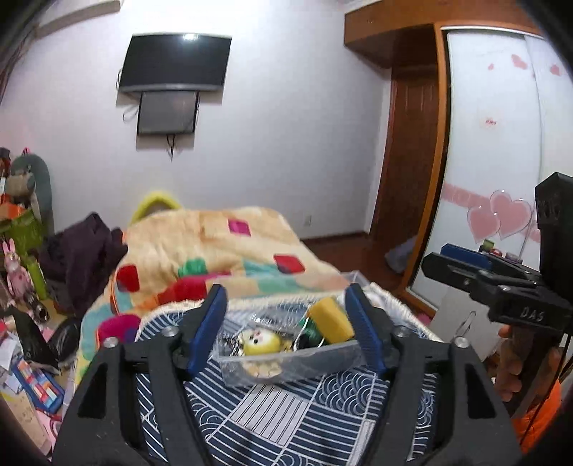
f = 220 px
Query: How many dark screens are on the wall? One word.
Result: Two
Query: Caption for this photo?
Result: A clear bin of items sits on a patterned bed in a cluttered bedroom.
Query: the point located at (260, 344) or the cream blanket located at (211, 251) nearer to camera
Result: The point located at (260, 344)
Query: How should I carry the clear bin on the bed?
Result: Level, supported from both sides
